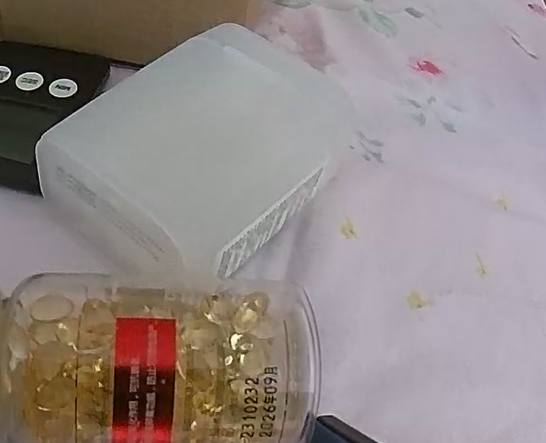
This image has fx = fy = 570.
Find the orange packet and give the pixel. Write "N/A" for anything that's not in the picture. N/A
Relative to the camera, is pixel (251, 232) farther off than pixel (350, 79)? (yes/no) No
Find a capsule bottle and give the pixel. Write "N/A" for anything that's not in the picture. (108, 372)
